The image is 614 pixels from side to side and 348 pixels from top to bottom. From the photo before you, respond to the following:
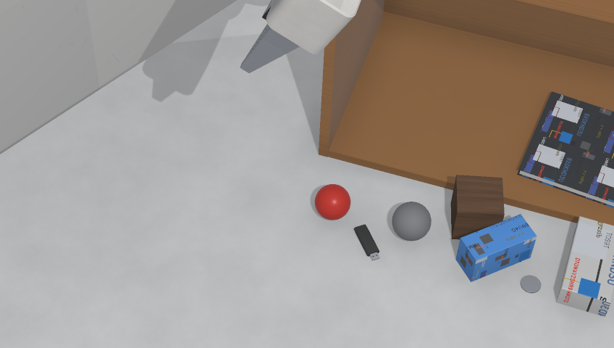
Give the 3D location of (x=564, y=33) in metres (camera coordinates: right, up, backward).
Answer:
(0.285, 0.155, -1.321)

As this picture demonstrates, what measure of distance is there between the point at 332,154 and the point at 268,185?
0.257 feet

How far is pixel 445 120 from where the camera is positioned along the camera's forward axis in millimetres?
1293

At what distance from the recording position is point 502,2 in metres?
1.316

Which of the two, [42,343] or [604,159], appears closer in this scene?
[42,343]

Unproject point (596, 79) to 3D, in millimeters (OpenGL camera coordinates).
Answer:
(326, 106, -1338)

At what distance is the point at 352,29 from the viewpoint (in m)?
1.207

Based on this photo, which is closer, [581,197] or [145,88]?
[581,197]

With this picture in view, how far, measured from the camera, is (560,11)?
1300 millimetres

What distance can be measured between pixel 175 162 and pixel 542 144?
38.9 centimetres

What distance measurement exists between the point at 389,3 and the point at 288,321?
422 mm

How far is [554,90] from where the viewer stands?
1.325 metres

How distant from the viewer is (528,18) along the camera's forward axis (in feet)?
4.334

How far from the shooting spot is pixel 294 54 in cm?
136.4

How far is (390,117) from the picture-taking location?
4.244ft

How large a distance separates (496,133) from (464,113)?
4.3cm

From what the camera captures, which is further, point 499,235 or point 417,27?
point 417,27
